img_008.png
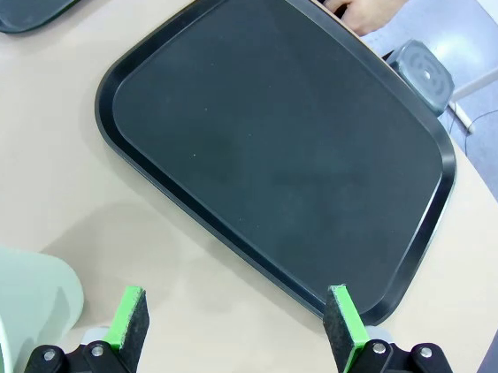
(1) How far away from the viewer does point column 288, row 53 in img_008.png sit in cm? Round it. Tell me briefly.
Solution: Depth: 31 cm.
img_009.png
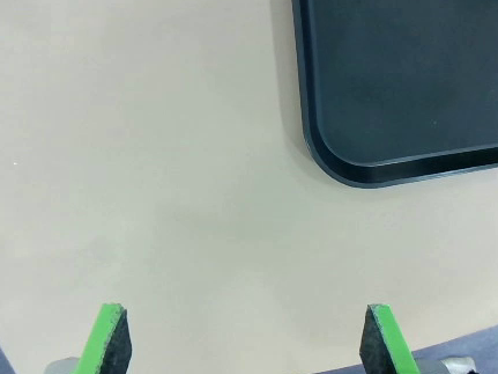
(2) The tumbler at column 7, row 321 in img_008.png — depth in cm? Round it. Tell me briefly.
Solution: Maybe 8 cm.
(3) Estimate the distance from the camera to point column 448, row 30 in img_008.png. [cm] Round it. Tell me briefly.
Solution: Maybe 172 cm.
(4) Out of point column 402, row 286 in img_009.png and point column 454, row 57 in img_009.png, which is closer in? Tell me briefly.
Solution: Looks like point column 454, row 57 in img_009.png.
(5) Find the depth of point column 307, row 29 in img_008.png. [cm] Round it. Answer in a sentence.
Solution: It's about 32 cm away.
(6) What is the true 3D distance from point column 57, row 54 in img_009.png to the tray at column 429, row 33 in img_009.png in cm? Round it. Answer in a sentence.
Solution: That's roughly 27 cm.
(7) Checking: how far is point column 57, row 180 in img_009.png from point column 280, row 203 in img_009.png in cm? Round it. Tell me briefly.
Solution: About 18 cm.
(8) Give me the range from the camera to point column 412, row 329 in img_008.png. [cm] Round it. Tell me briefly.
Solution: Looks like 29 cm.
